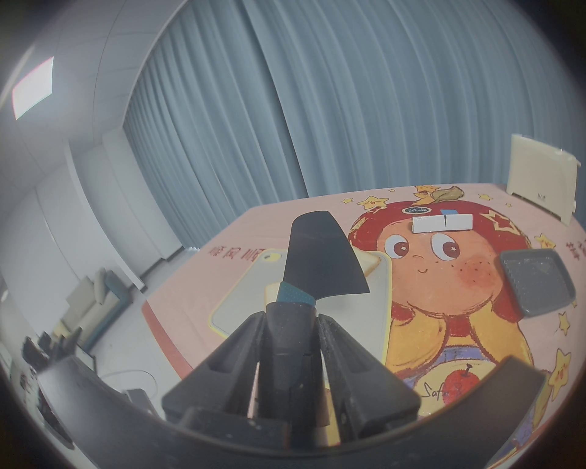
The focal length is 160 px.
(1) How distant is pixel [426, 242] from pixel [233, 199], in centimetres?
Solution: 154 centimetres
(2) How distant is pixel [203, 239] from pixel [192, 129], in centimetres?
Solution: 154 centimetres
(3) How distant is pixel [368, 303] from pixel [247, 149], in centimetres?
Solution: 127 centimetres
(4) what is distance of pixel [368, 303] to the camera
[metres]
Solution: 0.17 metres
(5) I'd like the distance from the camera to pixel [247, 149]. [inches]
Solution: 44 inches
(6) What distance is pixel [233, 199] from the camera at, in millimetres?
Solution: 1475 millimetres
